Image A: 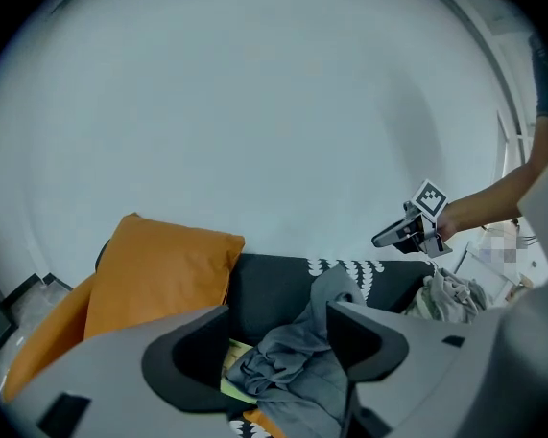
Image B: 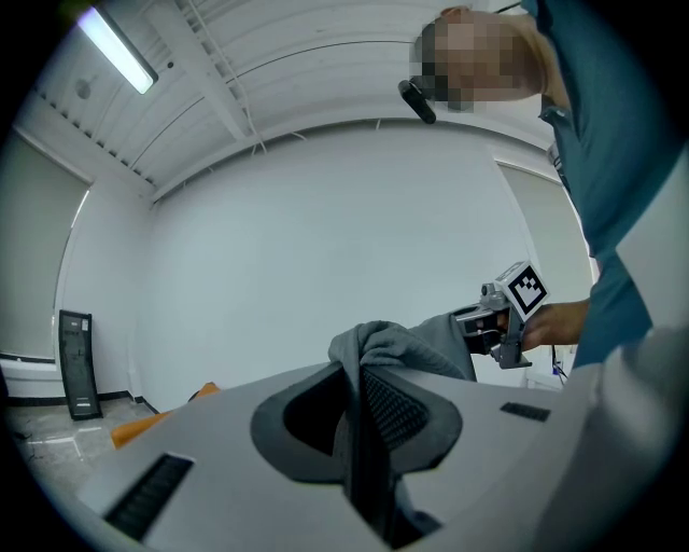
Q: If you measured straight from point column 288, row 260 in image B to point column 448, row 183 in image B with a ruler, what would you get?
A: Estimated: 1149 millimeters.
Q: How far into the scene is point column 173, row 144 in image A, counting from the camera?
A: Close to 380 millimeters.
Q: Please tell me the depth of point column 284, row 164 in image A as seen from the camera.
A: The camera is 430 millimeters from point column 284, row 164 in image A.
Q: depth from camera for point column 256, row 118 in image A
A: 385 millimeters or so.
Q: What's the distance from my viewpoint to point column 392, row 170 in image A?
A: I'd say 453 millimeters.
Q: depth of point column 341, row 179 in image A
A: I'd estimate 451 millimeters.
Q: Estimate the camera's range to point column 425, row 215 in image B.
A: I'd say 863 millimeters.
